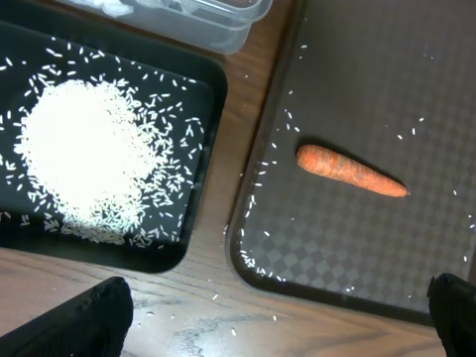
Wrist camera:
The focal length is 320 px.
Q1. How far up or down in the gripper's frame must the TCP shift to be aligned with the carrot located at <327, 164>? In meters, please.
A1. 0.051 m down

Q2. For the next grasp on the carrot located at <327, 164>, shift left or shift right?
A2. Right

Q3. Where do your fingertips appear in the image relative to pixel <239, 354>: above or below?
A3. Above

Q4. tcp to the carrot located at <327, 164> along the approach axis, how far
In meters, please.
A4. About 0.213 m

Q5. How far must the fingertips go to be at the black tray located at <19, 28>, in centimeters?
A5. About 33.1 cm

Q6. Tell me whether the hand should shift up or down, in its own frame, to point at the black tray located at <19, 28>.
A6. Up

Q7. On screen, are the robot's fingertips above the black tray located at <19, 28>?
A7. No

